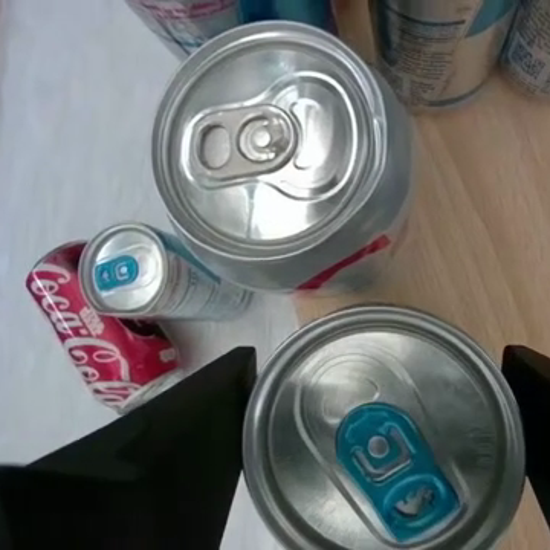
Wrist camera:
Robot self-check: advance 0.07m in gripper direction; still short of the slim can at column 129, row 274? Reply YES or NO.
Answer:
YES
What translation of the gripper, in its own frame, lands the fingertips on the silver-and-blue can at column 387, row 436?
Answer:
0.001m to the right, 0.002m down and 0.022m back
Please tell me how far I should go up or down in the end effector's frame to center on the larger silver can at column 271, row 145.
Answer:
0.046m up
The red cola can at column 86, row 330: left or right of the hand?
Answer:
Left
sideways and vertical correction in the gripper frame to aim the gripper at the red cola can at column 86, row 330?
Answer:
0.175m to the left and 0.091m down
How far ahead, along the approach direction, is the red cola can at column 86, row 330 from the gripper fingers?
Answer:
About 0.205m
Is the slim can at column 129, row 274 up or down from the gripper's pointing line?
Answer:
Down
